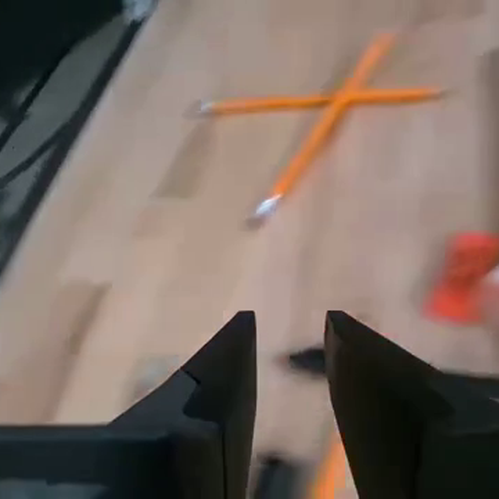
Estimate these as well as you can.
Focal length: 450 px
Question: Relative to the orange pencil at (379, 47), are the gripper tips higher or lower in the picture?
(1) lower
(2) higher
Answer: 1

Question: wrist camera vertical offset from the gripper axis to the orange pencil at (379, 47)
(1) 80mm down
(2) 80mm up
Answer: 2

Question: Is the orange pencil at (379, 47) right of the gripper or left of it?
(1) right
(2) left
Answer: 1

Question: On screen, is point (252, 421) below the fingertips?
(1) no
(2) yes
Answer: 2

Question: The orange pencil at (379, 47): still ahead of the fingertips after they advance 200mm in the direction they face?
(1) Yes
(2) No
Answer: 1

